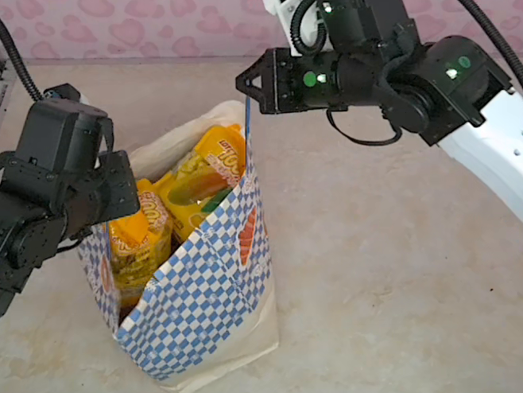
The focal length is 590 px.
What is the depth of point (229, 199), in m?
0.70
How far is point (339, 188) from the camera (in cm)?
104.2
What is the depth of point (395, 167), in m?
1.07
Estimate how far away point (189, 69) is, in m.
1.23
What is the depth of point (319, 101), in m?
0.58
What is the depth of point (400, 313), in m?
0.91
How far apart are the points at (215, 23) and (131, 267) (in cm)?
61.0
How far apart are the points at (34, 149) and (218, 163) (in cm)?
34.7
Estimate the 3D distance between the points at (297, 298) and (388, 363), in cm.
15.8
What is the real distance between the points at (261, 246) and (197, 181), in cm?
12.0
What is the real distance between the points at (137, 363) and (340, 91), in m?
0.39
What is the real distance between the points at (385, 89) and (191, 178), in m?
0.38
